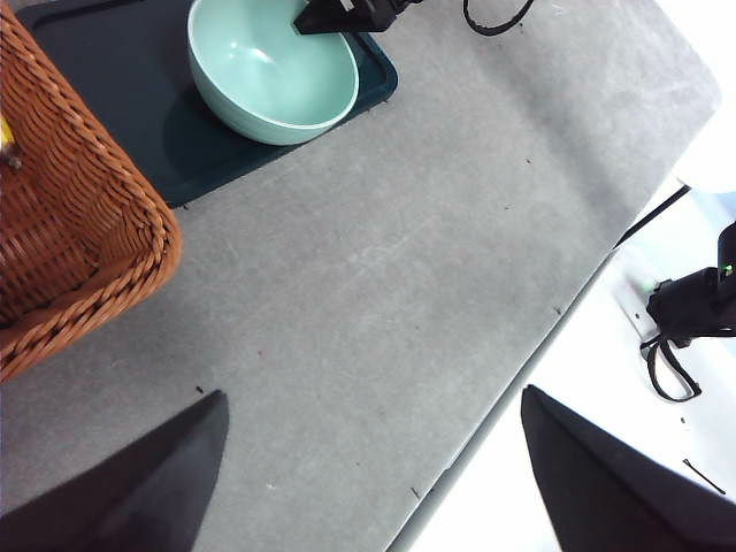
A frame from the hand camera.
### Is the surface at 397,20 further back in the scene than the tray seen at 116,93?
Yep

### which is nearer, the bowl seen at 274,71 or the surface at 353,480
The surface at 353,480

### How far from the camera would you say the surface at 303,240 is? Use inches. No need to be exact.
Approximately 15 in

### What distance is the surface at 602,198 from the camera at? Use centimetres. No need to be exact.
Approximately 58 cm

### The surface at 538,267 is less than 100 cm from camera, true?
Yep

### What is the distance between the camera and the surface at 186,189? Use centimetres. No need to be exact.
Approximately 35 cm

